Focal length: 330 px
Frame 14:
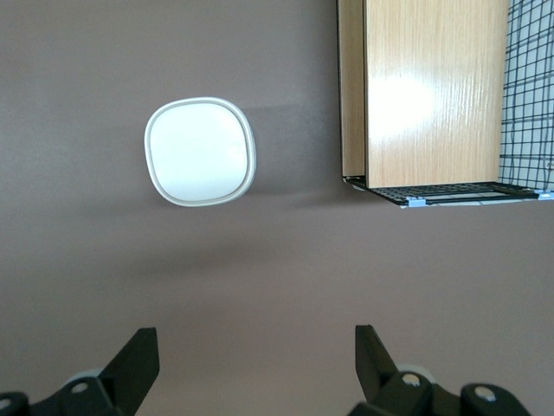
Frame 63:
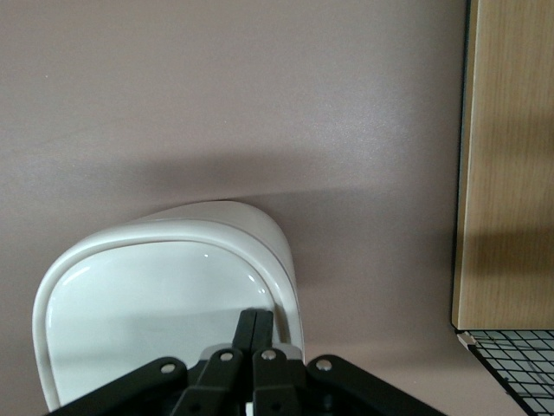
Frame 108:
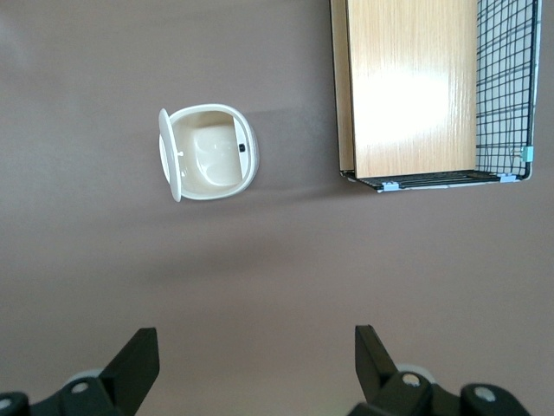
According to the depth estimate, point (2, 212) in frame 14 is 21 inches from the camera.
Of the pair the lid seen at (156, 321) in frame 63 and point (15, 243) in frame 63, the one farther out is point (15, 243) in frame 63.
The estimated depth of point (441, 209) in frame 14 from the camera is 22 inches.
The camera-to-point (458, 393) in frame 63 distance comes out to 12 inches.
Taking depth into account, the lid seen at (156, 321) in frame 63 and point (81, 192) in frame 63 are 7 inches apart.
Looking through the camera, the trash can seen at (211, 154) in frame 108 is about 23 inches away.
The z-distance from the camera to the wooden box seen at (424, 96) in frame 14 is 15 inches.
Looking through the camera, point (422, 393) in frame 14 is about 4 inches away.
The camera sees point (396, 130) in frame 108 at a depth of 17 inches.
